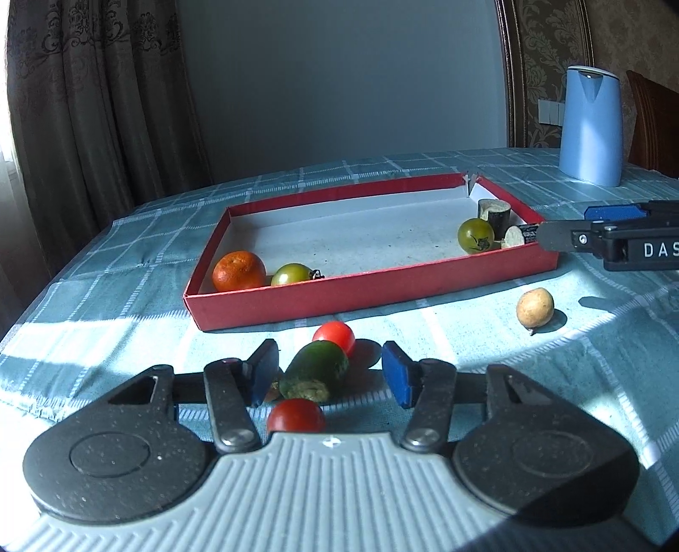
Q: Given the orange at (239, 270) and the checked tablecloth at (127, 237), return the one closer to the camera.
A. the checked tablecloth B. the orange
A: B
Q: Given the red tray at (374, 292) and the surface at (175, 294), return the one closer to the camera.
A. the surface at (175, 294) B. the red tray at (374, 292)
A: B
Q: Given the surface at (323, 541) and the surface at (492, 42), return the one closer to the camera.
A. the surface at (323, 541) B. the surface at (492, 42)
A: A
